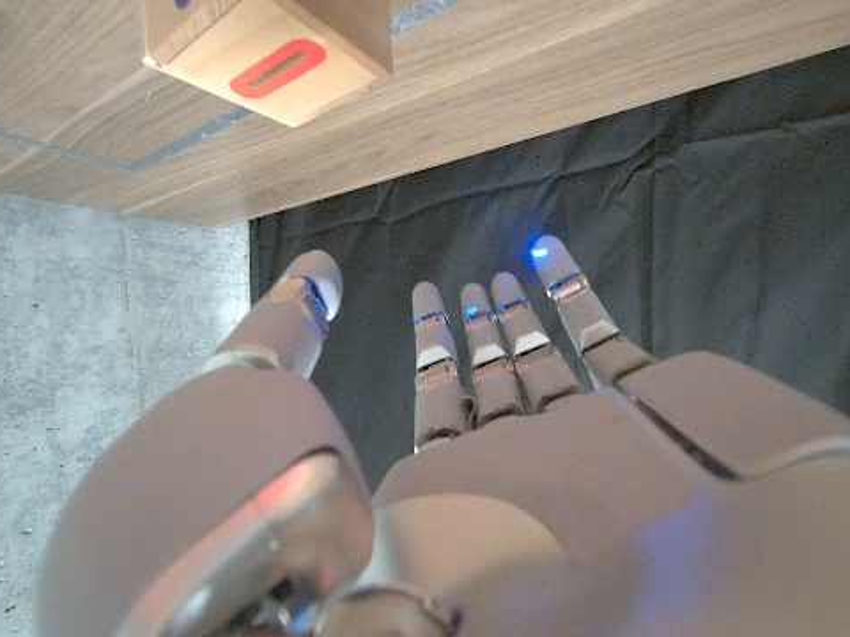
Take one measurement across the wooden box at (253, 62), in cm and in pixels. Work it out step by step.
Real span ≈ 12.0 cm
Opposite edges: (146, 62), (392, 62)
Apparent span = 392 - 146 = 246 px
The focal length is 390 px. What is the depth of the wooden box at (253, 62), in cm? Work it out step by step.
Distance = focal length * real span / apparent span = 390 * 12.0 / 246 = 19.0 cm
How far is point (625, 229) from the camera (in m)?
0.506
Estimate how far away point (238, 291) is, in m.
0.709
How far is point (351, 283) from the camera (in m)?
0.678
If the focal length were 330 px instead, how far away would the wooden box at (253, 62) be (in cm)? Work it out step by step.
Distance = focal length * real span / apparent span = 330 * 12.0 / 246 = 16.1 cm
